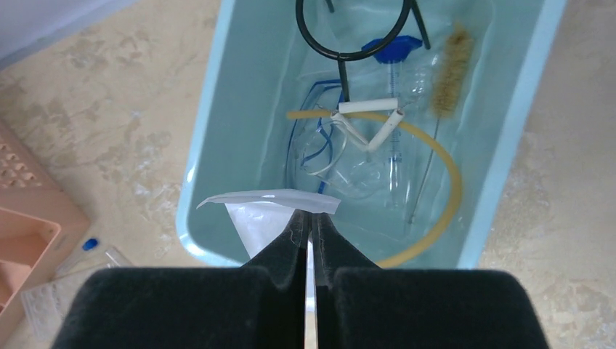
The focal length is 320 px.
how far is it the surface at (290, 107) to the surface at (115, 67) 10.4 inches.
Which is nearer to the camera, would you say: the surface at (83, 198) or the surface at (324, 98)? The surface at (324, 98).
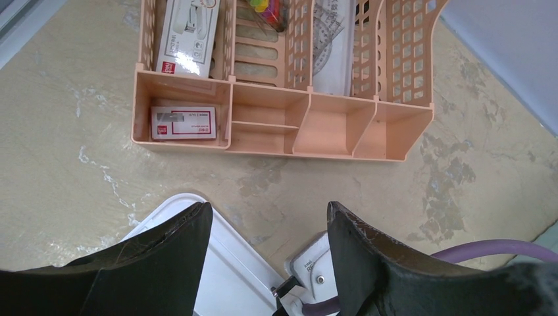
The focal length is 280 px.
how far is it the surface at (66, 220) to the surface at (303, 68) 11.8 inches.
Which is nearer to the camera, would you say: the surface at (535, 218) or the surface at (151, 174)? The surface at (151, 174).
